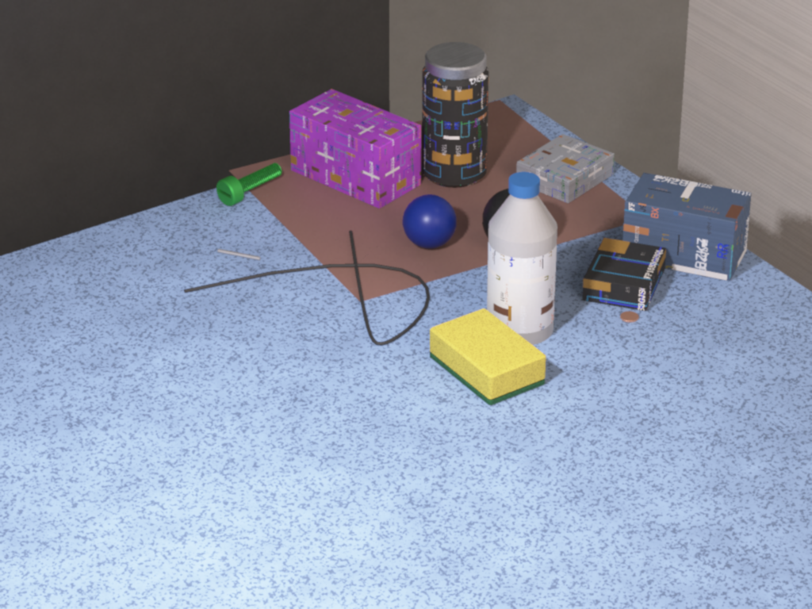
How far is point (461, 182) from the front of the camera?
2.708 metres

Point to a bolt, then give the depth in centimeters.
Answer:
(237,187), 266.9 centimeters

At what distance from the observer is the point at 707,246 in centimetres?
254.3

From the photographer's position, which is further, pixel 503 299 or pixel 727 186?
pixel 727 186

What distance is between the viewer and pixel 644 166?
4327 mm

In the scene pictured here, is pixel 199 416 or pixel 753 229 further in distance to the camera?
pixel 753 229

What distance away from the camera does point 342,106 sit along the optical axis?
2.717m

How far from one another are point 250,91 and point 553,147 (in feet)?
1.574

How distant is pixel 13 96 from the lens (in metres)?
2.859

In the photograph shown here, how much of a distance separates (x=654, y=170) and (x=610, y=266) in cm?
181.4

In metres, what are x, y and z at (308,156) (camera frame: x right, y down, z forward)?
(-0.107, -0.162, 2.720)

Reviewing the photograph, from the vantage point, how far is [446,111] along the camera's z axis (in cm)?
266.2

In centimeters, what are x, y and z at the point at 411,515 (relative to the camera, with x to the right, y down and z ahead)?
(0.5, 18.9, 221.9)

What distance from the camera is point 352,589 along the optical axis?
2.131 m

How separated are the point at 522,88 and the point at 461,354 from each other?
7.366 ft

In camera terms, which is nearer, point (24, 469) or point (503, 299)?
point (24, 469)

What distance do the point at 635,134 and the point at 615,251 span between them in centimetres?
190.0

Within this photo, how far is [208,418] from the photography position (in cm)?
234.7

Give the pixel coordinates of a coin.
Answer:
(629,316)
